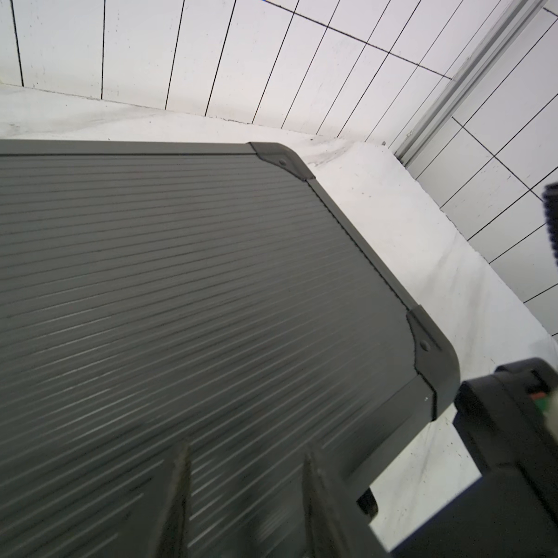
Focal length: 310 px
- Side offset from my fingertips to the poker set case at x=66, y=289? Measure in inches. Tell me briefly.
- I'd say 2.5 inches left.
- In the gripper's camera frame: up or down to point at the poker set case at x=66, y=289? Tell me briefly.
- It has to go up to point at the poker set case at x=66, y=289.
